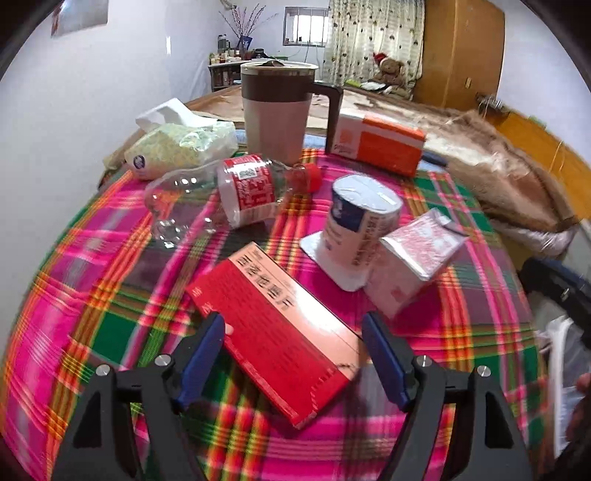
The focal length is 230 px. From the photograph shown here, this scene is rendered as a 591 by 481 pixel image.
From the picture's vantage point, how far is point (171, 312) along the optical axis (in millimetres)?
137

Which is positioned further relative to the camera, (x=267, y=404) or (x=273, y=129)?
(x=273, y=129)

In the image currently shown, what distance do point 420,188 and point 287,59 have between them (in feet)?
8.267

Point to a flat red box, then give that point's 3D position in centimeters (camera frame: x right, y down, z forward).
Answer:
(280, 333), at (-0.6, 4.1, 11.6)

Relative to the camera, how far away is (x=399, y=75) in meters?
1.604

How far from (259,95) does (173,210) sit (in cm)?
15.2

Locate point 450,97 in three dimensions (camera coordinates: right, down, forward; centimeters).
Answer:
(130.1, -128.8, 118.1)

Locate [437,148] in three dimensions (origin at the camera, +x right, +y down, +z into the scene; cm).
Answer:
(50.5, -37.1, 61.0)

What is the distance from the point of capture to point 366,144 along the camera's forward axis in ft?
0.874

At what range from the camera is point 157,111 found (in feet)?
0.723

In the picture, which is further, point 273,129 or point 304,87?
point 273,129

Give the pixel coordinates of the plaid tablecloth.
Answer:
(92, 296)

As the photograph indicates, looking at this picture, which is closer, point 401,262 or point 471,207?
point 401,262

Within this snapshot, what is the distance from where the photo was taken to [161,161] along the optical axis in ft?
0.722

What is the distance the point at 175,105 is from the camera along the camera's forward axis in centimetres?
23.2

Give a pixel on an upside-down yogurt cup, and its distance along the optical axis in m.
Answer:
(354, 229), 0.135 m

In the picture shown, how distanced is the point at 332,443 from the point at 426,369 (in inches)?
2.78

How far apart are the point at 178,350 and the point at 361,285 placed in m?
0.123

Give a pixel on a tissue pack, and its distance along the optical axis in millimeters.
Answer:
[177, 147], 211 millimeters

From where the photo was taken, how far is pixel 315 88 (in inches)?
7.84

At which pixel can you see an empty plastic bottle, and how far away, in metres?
(236, 192), 0.154 metres

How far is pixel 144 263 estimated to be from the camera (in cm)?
16.2

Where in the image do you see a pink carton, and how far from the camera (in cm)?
(413, 259), 11.1 cm
